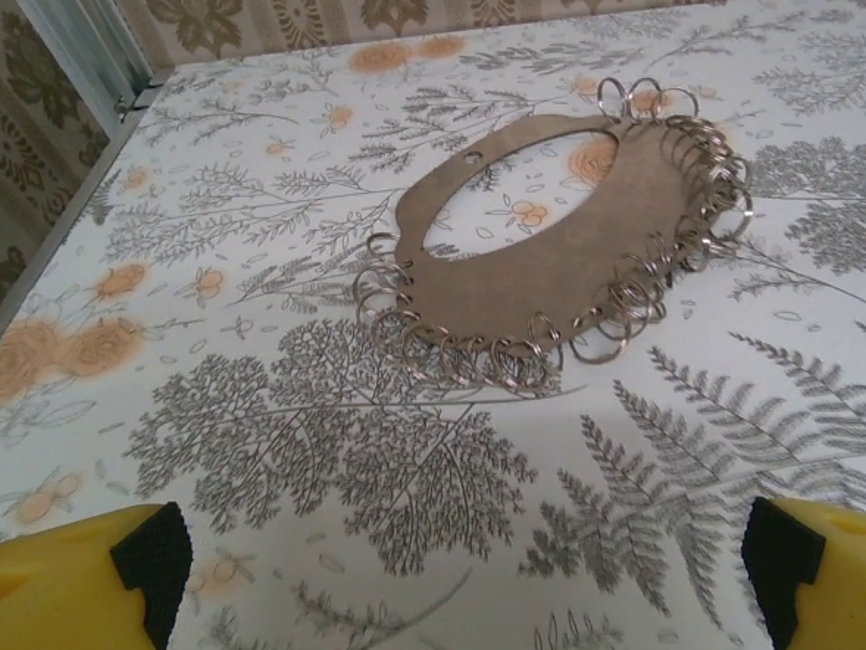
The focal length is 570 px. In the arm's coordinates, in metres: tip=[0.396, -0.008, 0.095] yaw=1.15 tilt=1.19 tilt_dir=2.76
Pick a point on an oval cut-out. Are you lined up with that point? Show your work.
Oval cut-out: at (524, 193)
Spot straight below the gripper: (499, 643)
Offset right in the picture ~ 0.023 m
Offset up in the picture ~ 0.183 m
Picture right, in the arm's axes = (cos(yaw), sin(yaw)) = (cos(1.15), sin(1.15)) = (0.408, 0.913)
Picture up, in the arm's axes = (-sin(yaw), cos(yaw)) = (-0.913, 0.408)
Move = offset right * picture right + offset up * picture up = 0.023 * (0.408, 0.913) + 0.183 * (-0.913, 0.408) = (-0.158, 0.096) m
Goal = tip + move = (0.396, -0.008) + (-0.158, 0.096) = (0.238, 0.088) m
Length of the move = sqrt((-0.158)**2 + 0.096**2) = 0.185 m
Lined up (within 0.02 m)? 0.185 >= 0.02, so no
